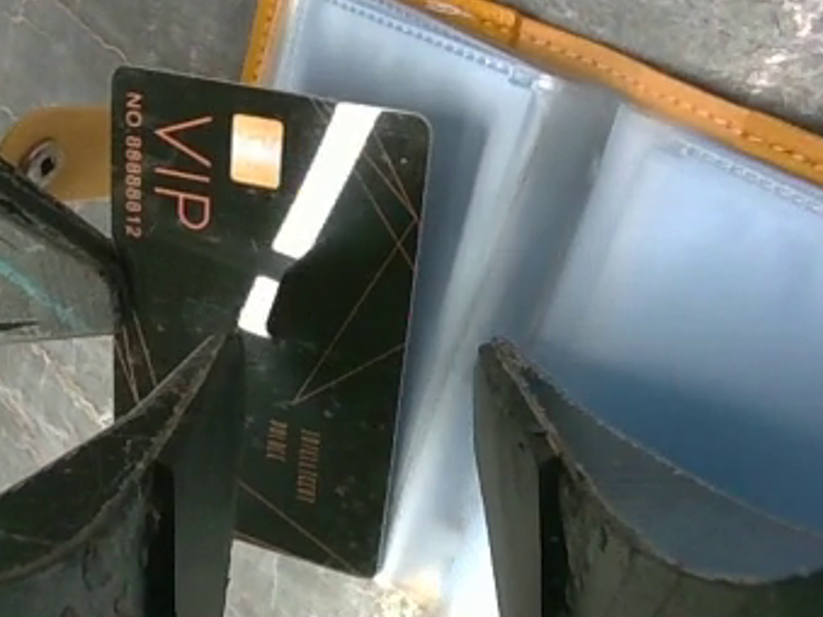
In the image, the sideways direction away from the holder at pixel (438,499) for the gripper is left.
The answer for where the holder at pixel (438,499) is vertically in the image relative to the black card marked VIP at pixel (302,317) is down.
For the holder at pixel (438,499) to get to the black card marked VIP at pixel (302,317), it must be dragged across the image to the left.
